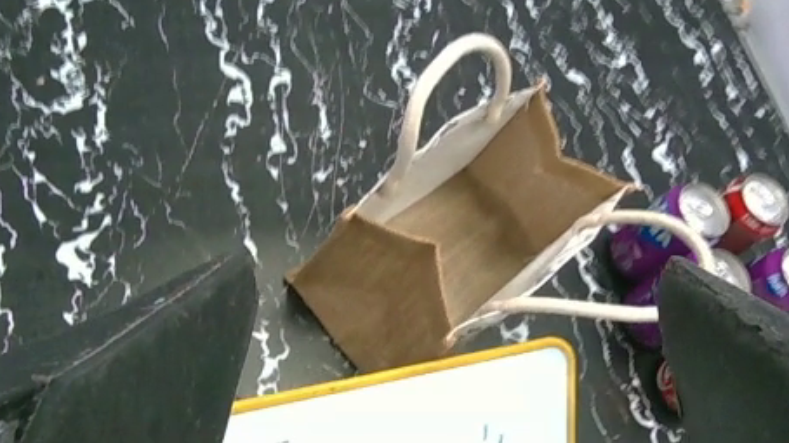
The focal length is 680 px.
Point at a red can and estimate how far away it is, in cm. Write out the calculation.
Pixel: (758, 202)
Endpoints: (750, 248), (760, 174)
Apparent size = √((760 - 750)² + (248 - 174)²) = 75 px
Physical size ≈ 7.3 cm
Distance = focal length · physical size / apparent size = 680 · 7.3 / 75 = 66.2 cm
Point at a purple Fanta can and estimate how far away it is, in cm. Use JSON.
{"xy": [645, 337], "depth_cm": 64.4}
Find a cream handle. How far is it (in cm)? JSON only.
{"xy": [477, 42], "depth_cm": 42.4}
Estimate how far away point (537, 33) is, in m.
0.820
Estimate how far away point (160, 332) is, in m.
0.100
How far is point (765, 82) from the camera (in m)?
0.947
